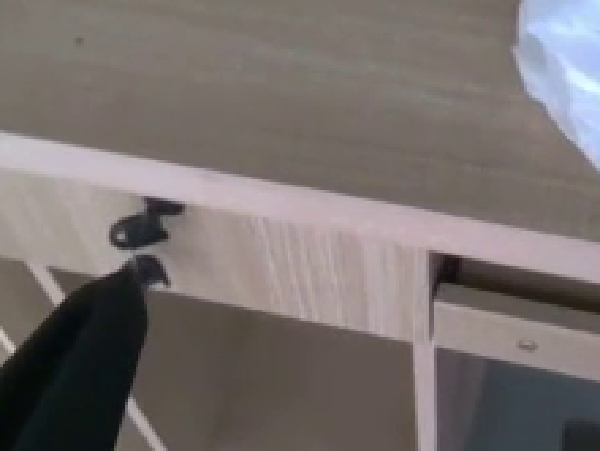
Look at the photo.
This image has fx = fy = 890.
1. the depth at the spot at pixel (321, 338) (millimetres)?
Around 1014 mm
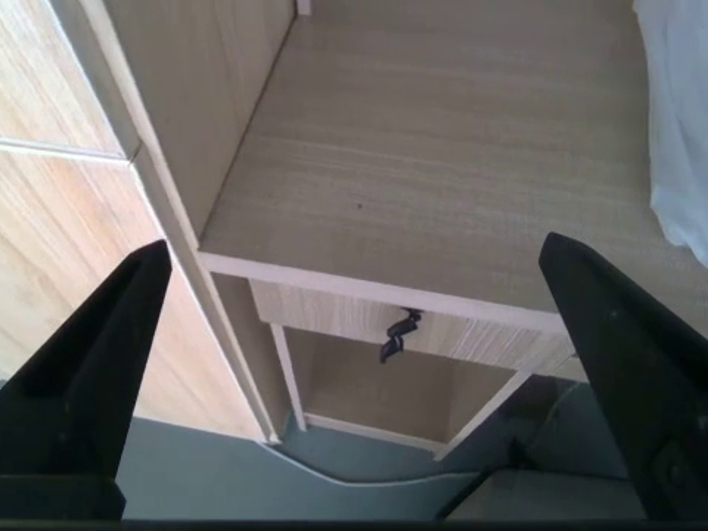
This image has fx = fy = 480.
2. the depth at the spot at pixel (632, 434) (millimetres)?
Around 100 mm
